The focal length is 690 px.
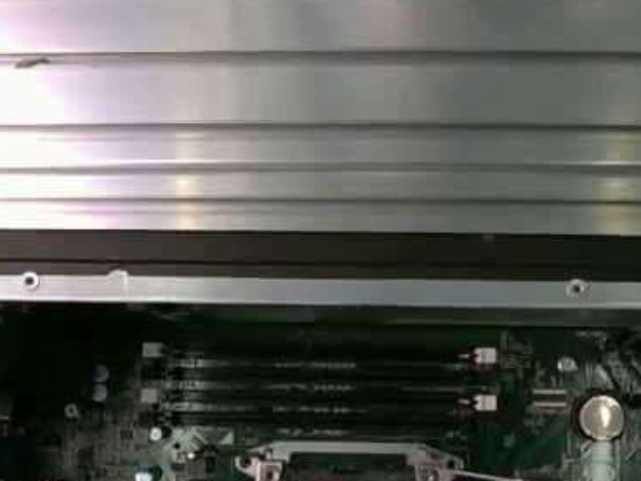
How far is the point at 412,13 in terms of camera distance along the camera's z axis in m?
0.376

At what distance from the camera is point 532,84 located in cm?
36.5

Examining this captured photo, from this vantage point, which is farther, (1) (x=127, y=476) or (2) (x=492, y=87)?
(2) (x=492, y=87)

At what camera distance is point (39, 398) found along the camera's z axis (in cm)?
31.9

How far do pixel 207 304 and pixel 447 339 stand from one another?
0.537 ft

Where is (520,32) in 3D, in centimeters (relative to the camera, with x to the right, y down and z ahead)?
(10.6, -10.9, 37.0)

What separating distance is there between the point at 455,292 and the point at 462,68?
0.748ft

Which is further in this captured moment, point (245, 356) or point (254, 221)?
point (254, 221)

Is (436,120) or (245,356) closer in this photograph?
(245,356)

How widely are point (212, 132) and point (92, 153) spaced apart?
0.064m

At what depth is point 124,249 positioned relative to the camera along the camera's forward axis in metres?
0.176

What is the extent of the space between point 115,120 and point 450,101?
0.581ft

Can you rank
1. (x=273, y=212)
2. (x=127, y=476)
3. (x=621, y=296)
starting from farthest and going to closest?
(x=273, y=212) → (x=127, y=476) → (x=621, y=296)

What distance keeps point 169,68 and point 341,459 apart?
22.3 centimetres

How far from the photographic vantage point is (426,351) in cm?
31.1

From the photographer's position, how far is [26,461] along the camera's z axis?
0.313 metres

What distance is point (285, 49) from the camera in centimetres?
37.6

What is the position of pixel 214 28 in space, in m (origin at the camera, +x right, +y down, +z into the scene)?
(-0.056, -0.112, 0.380)

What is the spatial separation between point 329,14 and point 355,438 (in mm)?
222

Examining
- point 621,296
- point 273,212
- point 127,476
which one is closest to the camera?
point 621,296

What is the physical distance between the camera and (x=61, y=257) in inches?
6.97

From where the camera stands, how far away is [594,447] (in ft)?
0.981

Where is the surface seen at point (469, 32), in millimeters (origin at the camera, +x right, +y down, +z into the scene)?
(79, -109, 372)
